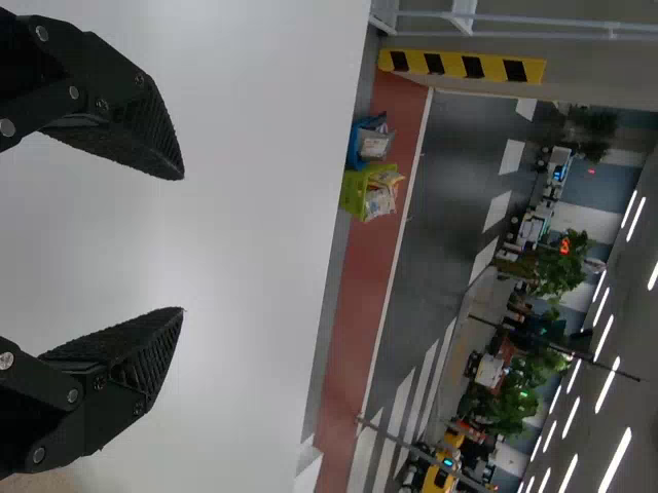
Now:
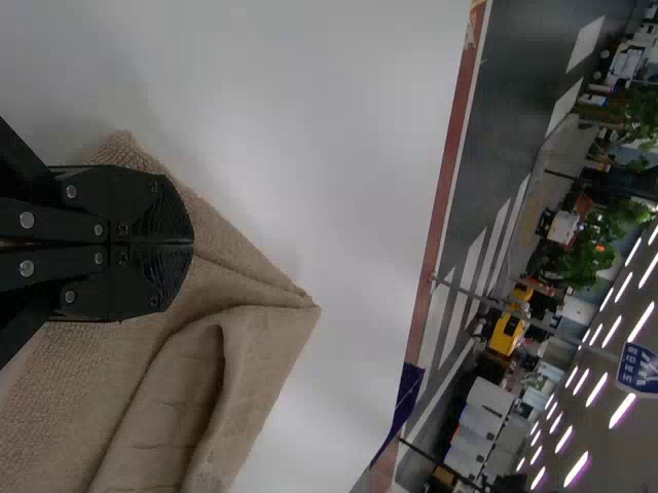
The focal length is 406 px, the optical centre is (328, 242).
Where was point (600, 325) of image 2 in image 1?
[532, 477]
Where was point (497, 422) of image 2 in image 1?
out of view
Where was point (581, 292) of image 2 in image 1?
[510, 439]
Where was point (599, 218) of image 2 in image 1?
[523, 363]
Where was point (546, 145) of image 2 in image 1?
[470, 291]
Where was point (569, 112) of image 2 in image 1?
[488, 264]
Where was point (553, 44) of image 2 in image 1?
[470, 209]
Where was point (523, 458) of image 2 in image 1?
out of view
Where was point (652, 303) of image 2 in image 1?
[575, 455]
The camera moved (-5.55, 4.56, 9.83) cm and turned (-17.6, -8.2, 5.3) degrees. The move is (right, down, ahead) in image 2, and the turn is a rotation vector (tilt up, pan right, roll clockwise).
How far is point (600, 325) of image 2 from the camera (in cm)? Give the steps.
In image 1: (532, 477)
Lens distortion: small
Without the rotation = (532, 477) rotated by (17.6, 8.2, -5.3) degrees = (597, 323)
Disparity in x = 597 - 600 = -3 px, too small to triangulate
Depth by eye ≈ 972.9 cm
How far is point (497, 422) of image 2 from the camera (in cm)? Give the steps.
In image 1: out of view, so can't triangulate
Depth by eye ≈ 788.0 cm
